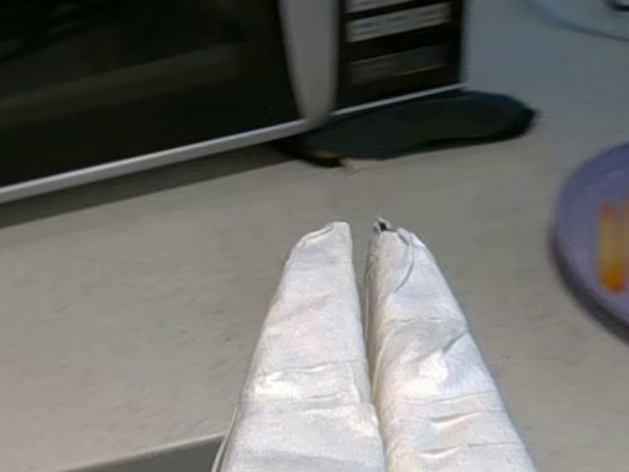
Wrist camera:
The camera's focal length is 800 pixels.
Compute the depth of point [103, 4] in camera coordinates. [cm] 47.0cm
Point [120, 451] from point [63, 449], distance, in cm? 3.3cm
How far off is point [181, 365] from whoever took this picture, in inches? 17.3in
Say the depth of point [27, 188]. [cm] 51.2cm
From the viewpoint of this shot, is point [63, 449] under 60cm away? Yep
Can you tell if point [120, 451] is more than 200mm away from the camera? Yep
